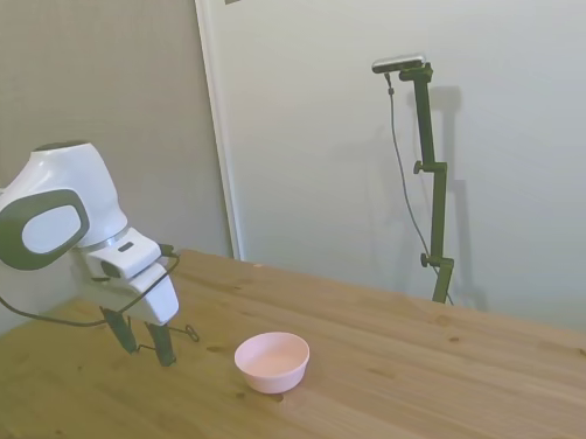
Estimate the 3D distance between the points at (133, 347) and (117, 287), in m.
0.145
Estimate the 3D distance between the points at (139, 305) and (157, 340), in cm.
6.6
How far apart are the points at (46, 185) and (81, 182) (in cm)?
4.2
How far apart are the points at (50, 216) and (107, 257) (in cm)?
9.7
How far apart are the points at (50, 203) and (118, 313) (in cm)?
25.5
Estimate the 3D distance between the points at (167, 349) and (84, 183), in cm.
27.1
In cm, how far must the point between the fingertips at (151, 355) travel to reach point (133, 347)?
4.1
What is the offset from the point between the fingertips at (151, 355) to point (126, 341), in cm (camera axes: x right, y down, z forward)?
-4.1, -1.8, 1.3
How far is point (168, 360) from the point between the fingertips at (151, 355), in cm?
4.9
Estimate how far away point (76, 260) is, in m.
0.615
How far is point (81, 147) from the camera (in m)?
0.574
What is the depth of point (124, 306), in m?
0.647
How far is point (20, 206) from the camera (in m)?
0.508
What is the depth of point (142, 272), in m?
0.593
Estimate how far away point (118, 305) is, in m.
0.657
